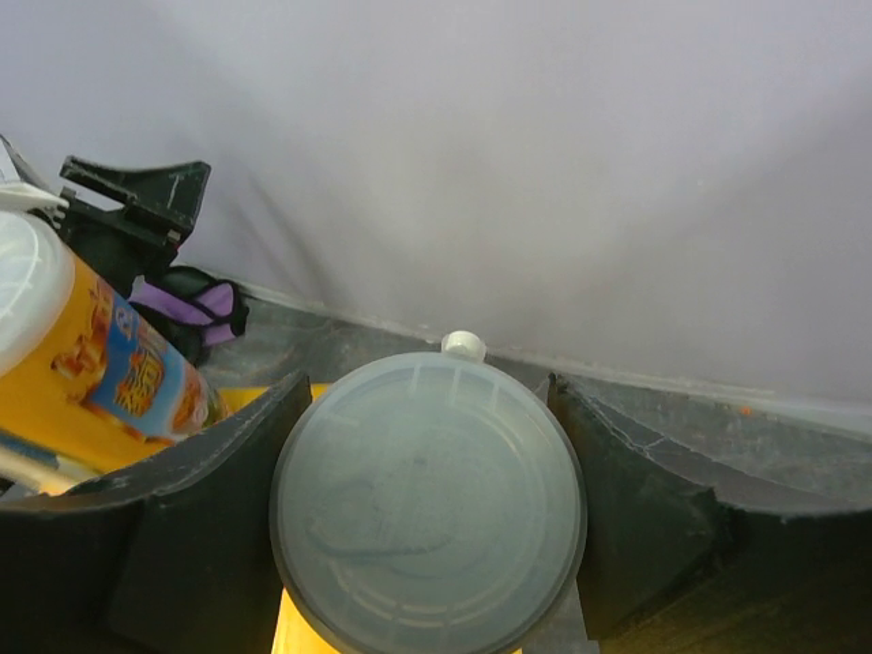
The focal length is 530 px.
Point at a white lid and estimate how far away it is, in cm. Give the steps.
Position in the image: (428, 511)
Endpoints: (273, 503), (583, 503)
Apparent size = 583 - 273 = 310 px
True size ≈ 6.3 cm
Distance = focal length * true size / apparent size = 530 * 6.3 / 310 = 10.8 cm
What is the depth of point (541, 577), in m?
0.101
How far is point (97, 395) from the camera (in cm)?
17.9
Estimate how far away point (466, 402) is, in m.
0.116
